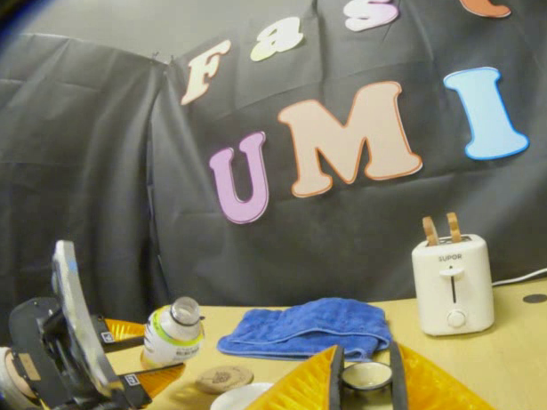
Q: please estimate depth for the teacup lid near 367,375
(Unit: inches)
A: 3.9 inches.
Q: Is the camera more than 8 inches away from the blue towel near 305,327? (Y/N)
A: Y.
Q: Distance from the white toaster near 453,285 to the teacup lid near 367,375, in inches?
A: 12.5 inches.
Q: I'd like the distance from the camera to the white toaster near 453,285. (Unit: inches)
A: 13.0 inches.
